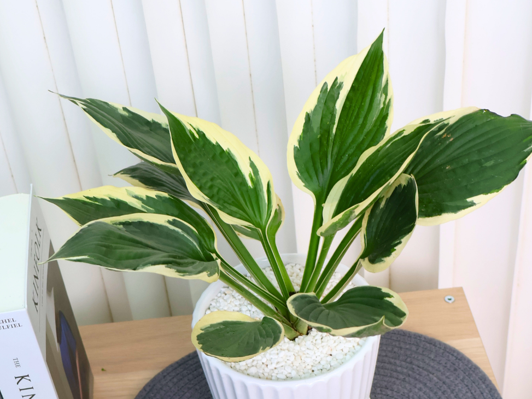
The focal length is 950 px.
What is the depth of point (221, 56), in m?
0.84
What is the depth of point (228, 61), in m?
0.85
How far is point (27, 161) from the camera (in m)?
0.91
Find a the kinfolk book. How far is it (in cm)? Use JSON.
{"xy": [35, 350], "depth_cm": 66.6}
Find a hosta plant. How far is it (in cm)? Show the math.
Location: (251, 204)
Endpoints: (64, 244), (530, 153)
Size in the image = √((530 - 64)² + (244 - 153)²) = 475 px
True size ≈ 33.6 cm
Distance from the camera = focal length · true size / size in the image = 950 · 33.6 / 475 = 67.2 cm
